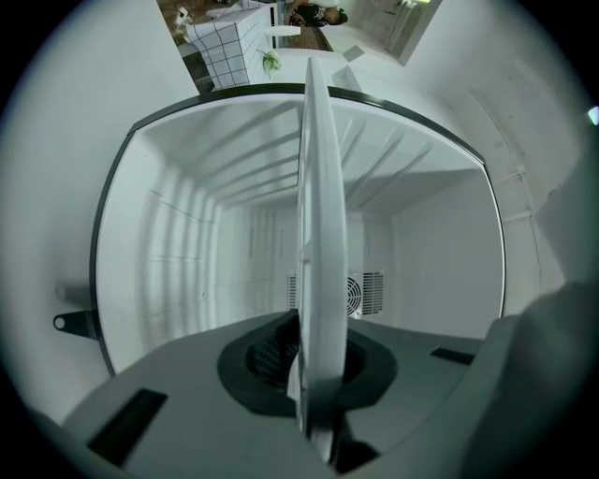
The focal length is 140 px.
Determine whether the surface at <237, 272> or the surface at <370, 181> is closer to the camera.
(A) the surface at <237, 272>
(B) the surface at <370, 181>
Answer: (B)
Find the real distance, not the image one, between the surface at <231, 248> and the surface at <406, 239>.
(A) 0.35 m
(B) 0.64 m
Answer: (A)
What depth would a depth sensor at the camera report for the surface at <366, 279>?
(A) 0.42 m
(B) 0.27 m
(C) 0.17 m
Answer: (B)
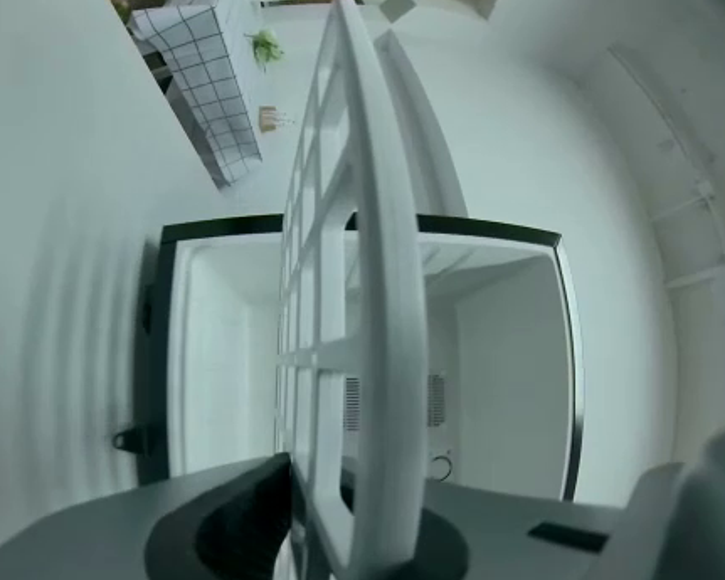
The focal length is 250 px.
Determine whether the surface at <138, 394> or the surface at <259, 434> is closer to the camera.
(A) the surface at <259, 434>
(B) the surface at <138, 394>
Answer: (B)
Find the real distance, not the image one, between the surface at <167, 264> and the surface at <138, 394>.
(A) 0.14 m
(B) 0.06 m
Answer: (A)
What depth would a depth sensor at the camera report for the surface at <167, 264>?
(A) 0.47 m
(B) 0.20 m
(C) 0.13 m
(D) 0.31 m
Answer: (B)
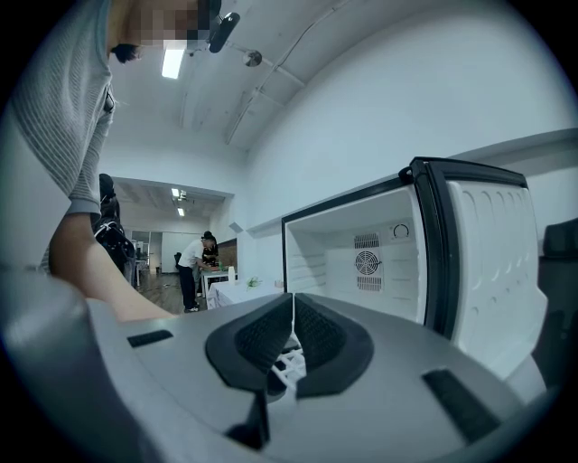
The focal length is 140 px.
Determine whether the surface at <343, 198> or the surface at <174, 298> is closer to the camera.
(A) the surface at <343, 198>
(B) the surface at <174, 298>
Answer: (A)
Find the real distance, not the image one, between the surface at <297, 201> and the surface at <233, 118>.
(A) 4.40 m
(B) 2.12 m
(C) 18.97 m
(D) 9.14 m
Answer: (B)
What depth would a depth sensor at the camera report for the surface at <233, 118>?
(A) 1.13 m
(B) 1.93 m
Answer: (B)
